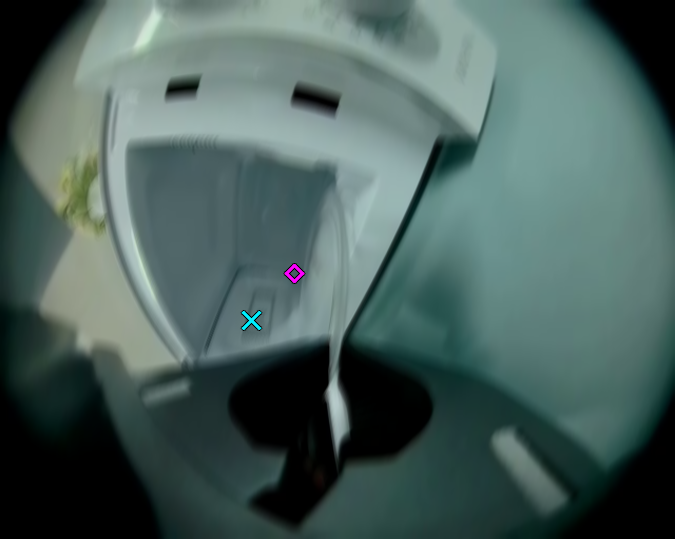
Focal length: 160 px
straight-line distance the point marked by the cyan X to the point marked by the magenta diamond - 17.9 centimeters
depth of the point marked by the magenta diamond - 44.3 centimeters
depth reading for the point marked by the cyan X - 30.4 centimeters
